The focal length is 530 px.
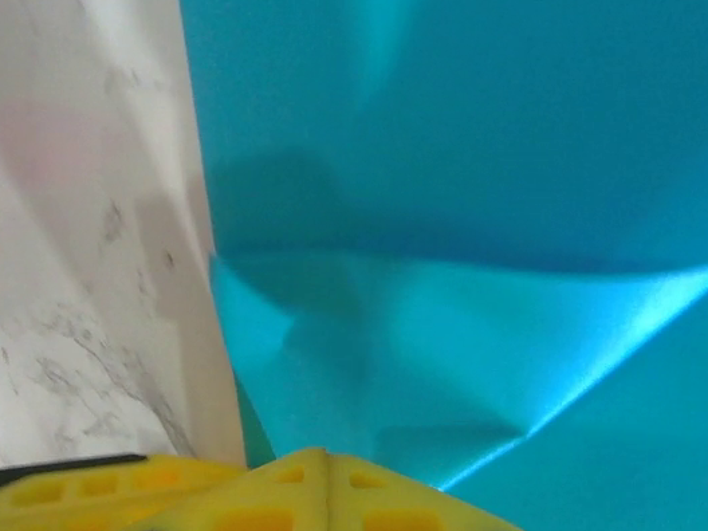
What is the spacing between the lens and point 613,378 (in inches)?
2.86

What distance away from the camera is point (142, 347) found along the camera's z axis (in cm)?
14.5

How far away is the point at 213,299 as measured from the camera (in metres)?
0.122

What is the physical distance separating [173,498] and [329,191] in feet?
0.234

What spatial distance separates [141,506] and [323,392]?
4.4 centimetres

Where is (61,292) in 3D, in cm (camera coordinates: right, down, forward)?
(-9.7, 0.9, 16.9)

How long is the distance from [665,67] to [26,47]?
16.6 cm

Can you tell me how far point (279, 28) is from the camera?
0.313 feet

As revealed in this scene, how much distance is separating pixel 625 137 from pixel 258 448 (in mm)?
98

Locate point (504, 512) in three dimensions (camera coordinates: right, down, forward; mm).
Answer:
(24, 40, 86)

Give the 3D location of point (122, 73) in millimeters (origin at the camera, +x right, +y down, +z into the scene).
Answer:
(-56, -47, 126)

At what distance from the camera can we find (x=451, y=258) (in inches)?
3.28

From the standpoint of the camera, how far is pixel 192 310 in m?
0.127

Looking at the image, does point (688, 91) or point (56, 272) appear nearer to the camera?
point (688, 91)

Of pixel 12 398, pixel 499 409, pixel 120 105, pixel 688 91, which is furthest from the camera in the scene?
pixel 12 398

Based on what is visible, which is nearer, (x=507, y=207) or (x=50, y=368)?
(x=507, y=207)

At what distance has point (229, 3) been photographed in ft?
0.332

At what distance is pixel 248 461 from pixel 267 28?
96mm

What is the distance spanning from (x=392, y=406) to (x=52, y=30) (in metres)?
0.135

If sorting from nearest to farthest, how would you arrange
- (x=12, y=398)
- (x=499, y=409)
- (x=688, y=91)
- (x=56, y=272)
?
1. (x=688, y=91)
2. (x=499, y=409)
3. (x=56, y=272)
4. (x=12, y=398)

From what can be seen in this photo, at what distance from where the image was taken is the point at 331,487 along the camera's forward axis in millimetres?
75

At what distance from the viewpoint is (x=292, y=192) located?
0.330 ft
